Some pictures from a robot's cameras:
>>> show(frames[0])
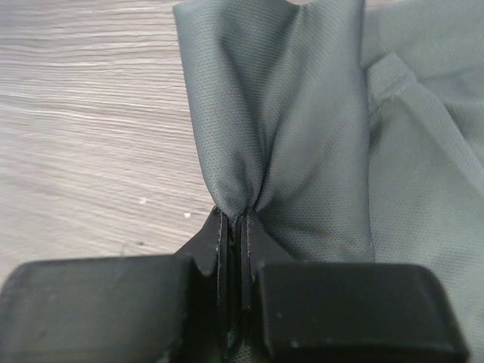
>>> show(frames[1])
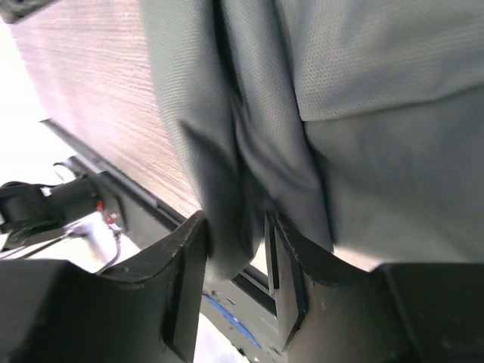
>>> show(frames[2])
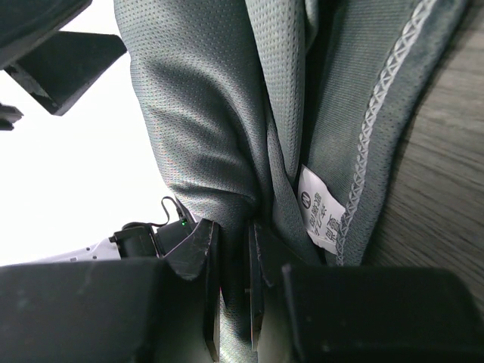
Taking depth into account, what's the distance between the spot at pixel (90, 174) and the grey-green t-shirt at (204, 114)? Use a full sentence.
The distance from the spot at pixel (90, 174) to the grey-green t-shirt at (204, 114) is 74.1 centimetres.

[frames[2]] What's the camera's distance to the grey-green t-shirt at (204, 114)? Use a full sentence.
In camera coordinates, the grey-green t-shirt at (204, 114) has a depth of 10.7 centimetres.

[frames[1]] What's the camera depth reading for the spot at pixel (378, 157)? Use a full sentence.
Seen from the camera, the spot at pixel (378, 157) lies at a depth of 12.4 centimetres.

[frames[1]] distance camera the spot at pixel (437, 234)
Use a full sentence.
The spot at pixel (437, 234) sits 11.9 centimetres from the camera.

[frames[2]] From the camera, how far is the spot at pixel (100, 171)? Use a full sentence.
The spot at pixel (100, 171) has a depth from the camera of 75.5 centimetres.

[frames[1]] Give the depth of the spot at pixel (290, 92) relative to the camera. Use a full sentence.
From the lens, the spot at pixel (290, 92) is about 12.8 centimetres away.

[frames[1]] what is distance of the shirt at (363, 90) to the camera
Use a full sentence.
The camera sees the shirt at (363, 90) at a depth of 11.2 centimetres.

